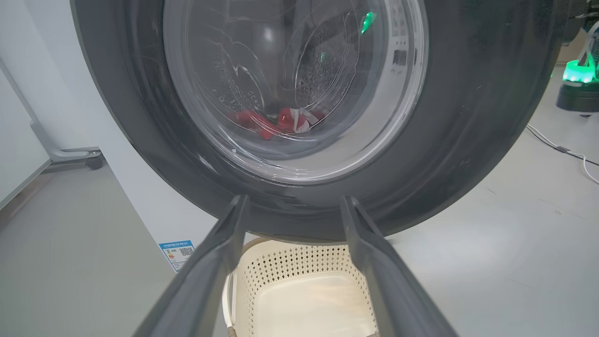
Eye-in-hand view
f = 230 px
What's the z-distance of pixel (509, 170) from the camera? ~875 mm
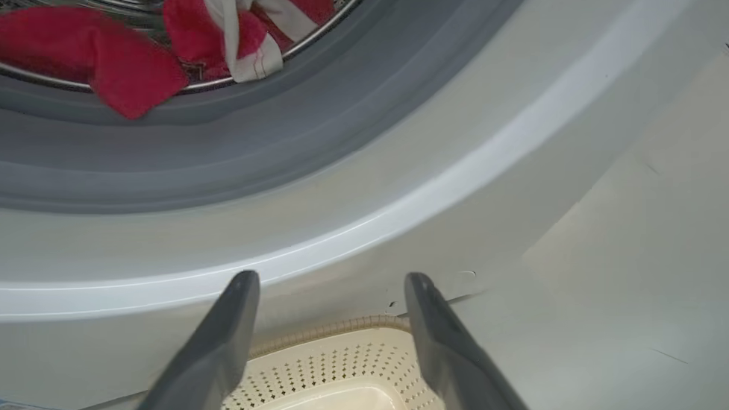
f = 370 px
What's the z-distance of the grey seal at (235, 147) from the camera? ~190 mm
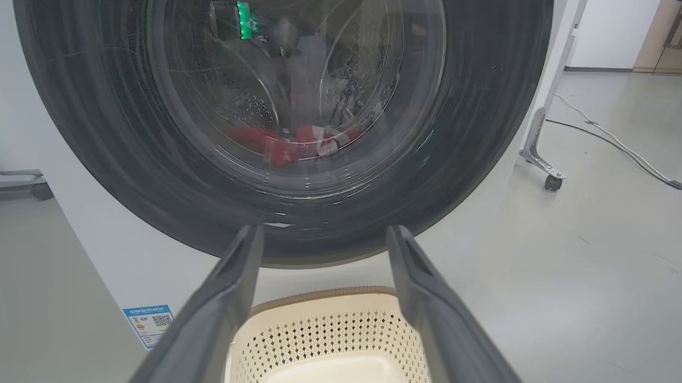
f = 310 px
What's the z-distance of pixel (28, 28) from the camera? ~198 mm
